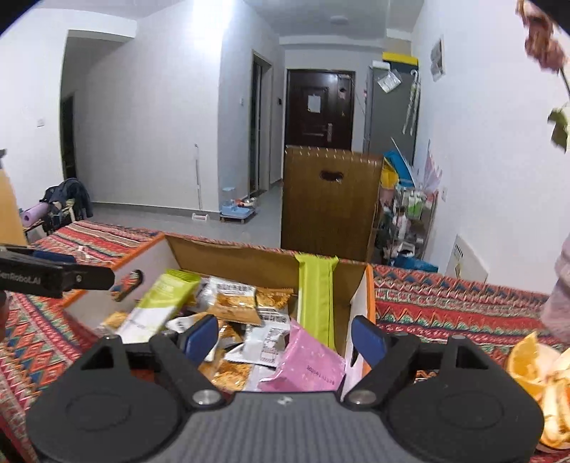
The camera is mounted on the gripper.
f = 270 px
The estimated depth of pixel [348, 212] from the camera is 102 centimeters.
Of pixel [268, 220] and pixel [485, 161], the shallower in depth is pixel [485, 161].
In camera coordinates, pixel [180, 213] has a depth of 294 centimeters.
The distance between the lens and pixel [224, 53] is 210 centimeters.
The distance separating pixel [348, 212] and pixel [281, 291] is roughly 72 centimeters.
